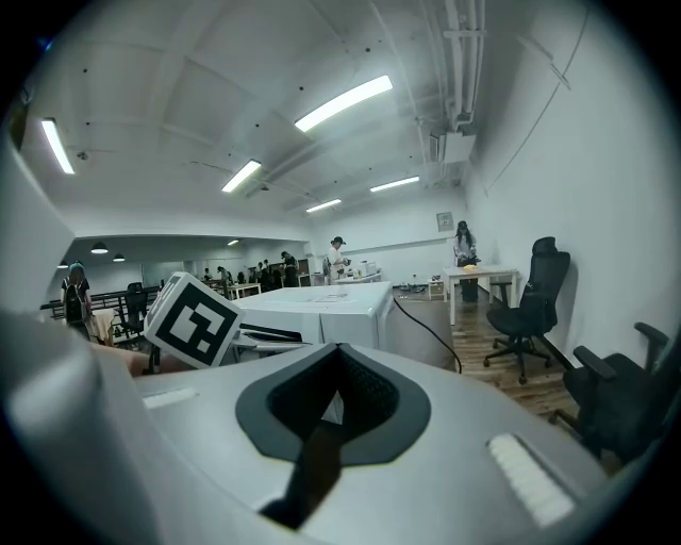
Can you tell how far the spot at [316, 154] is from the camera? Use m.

2.81 m

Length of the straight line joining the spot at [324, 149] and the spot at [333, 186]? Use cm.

182 cm

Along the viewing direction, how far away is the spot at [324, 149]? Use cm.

272 cm

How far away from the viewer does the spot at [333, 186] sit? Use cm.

453 cm

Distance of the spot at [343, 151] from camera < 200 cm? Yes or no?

No

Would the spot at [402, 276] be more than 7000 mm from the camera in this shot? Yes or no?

No

